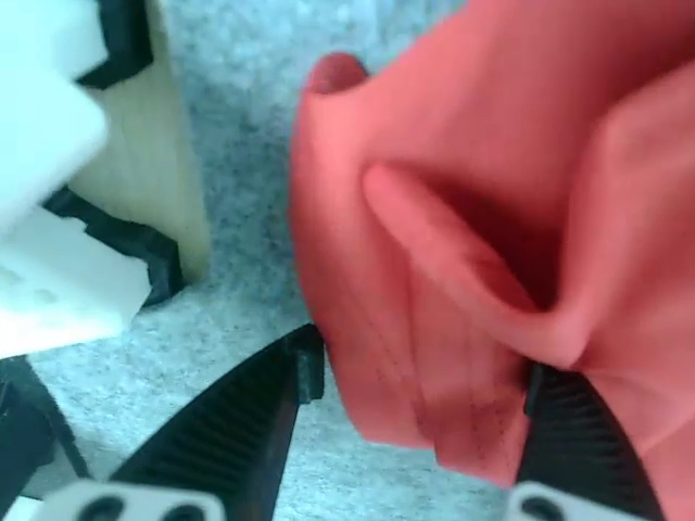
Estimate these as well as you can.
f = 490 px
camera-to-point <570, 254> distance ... 8.8cm
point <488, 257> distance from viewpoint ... 9.0cm
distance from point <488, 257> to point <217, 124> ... 5.4cm
